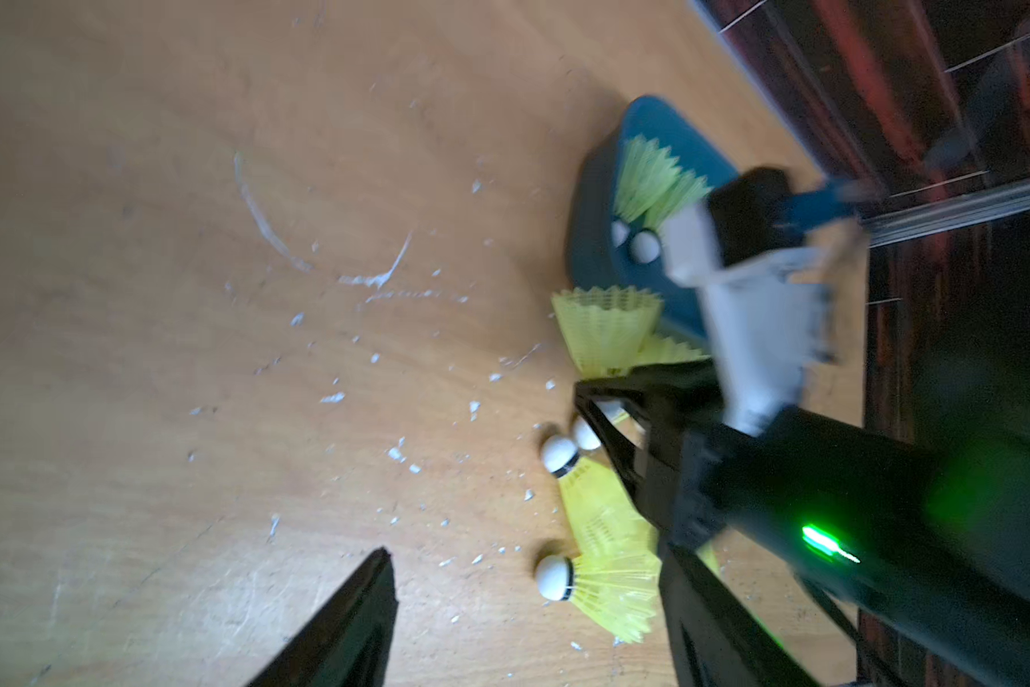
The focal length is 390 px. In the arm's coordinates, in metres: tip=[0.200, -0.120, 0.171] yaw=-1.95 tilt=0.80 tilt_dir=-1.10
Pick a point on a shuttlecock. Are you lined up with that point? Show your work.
Shuttlecock: at (606, 318)
Going straight down, the gripper lands at: (362, 461)
Gap right in the image ≈ 0.107 m
Gap up in the image ≈ 0.077 m
Image right, in the arm's axes = (cos(yaw), sin(yaw)) = (cos(-1.95), sin(-1.95)) = (-0.370, -0.929)
Image up, in the arm's axes = (-sin(yaw), cos(yaw)) = (0.929, -0.370)
Move = gap right * image right + gap up * image up = 0.107 * (-0.370, -0.929) + 0.077 * (0.929, -0.370) = (0.032, -0.128) m
Target = tip + move = (0.200, -0.120) + (0.032, -0.128) = (0.232, -0.248) m
Length of the move = sqrt(0.032^2 + (-0.128)^2) = 0.132 m
Lined up (within 0.02 m)? 0.132 >= 0.02, so no
